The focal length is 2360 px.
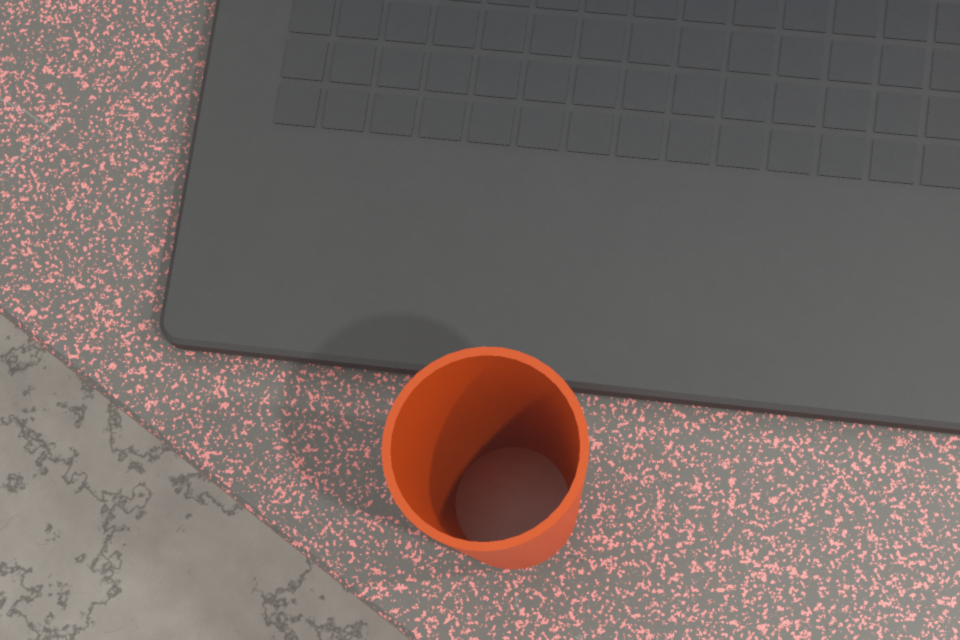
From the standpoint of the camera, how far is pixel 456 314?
0.881 meters

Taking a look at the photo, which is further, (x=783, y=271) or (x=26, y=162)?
(x=26, y=162)

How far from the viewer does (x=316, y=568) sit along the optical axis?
1.604 m

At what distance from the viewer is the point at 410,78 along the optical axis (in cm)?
90.7

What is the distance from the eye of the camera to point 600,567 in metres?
0.862

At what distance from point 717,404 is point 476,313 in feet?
0.315

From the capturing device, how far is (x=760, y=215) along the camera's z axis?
879 millimetres

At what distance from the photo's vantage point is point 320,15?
3.013ft

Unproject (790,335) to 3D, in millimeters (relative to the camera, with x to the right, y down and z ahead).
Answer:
(114, 6, 865)

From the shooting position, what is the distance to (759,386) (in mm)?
862

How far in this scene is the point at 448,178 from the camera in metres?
0.896

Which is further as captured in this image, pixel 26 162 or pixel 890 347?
pixel 26 162

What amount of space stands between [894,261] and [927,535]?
0.332 feet

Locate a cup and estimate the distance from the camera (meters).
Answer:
(488,455), 0.874 meters

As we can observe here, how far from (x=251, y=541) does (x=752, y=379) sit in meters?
0.804

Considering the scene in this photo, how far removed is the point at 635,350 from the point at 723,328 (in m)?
0.033

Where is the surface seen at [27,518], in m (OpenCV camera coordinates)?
(-0.314, 0.138, 1.635)
